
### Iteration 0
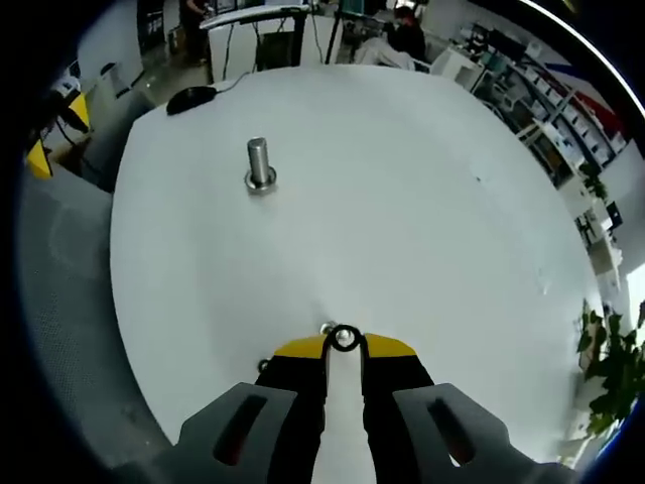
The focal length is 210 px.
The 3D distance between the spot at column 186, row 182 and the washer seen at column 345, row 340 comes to 259 millimetres.

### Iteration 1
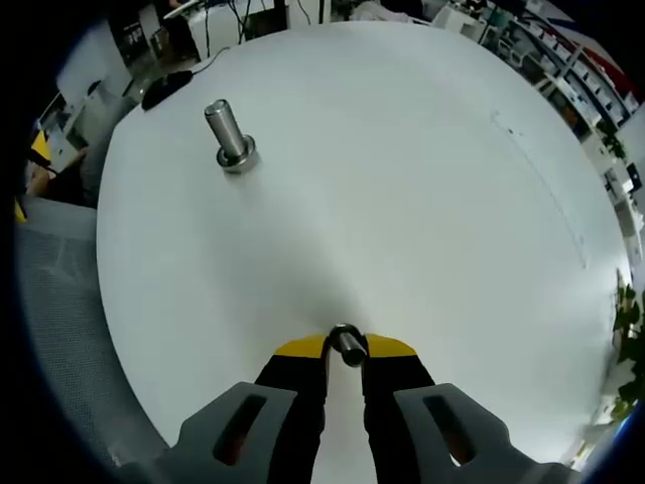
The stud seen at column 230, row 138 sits 134 millimetres from the camera.
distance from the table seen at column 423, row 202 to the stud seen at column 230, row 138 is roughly 161 millimetres
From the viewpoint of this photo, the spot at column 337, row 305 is 138 millimetres away.

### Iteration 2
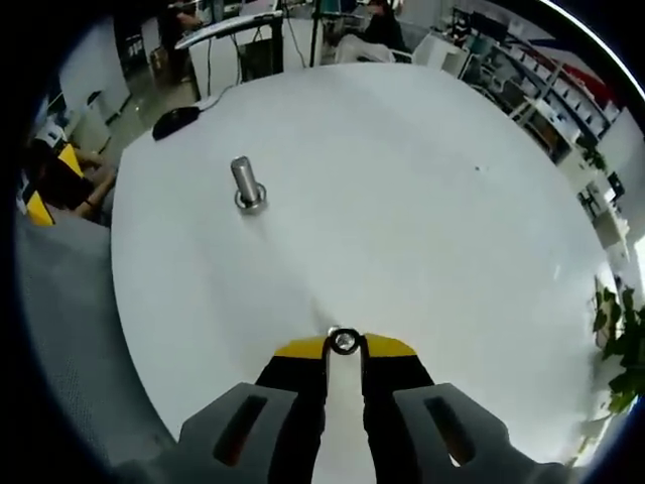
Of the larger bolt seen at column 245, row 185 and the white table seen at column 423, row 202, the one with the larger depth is the white table.
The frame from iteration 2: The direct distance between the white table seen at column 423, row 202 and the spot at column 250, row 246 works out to 212 millimetres.
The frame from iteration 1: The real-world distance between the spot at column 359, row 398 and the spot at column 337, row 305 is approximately 71 millimetres.
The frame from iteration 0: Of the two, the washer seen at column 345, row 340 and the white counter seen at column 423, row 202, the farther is the white counter.
